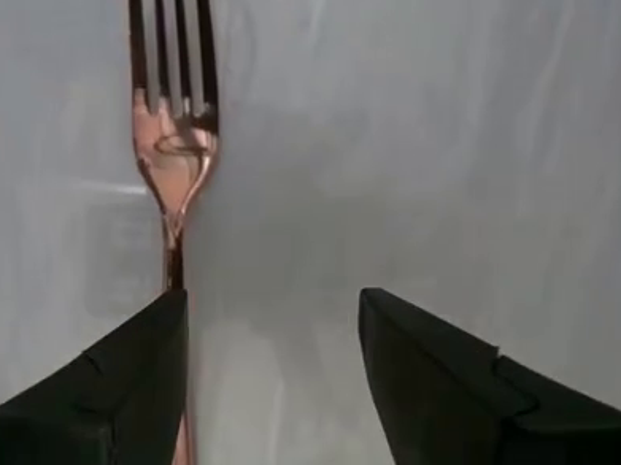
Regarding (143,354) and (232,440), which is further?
(232,440)

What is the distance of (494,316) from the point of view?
0.15 m

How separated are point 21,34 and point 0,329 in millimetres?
82

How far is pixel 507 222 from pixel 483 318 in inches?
1.04

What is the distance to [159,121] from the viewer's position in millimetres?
131

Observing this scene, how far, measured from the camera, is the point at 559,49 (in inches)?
5.47

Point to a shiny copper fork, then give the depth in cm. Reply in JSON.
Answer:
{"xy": [177, 165], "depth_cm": 13.2}

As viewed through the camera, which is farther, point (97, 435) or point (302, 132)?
point (302, 132)

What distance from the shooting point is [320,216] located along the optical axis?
0.14 m

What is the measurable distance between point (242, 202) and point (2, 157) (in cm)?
6.7

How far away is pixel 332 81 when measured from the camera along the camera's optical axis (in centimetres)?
13.5

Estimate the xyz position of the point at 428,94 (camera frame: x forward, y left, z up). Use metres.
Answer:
(0.138, -0.030, 0.036)

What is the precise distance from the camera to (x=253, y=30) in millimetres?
131

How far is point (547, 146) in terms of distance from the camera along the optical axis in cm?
14.2

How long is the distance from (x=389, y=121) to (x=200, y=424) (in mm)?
99

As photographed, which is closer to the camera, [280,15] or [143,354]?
[143,354]

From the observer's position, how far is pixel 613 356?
15.2 cm

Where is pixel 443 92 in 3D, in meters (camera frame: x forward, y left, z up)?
(0.138, -0.034, 0.036)
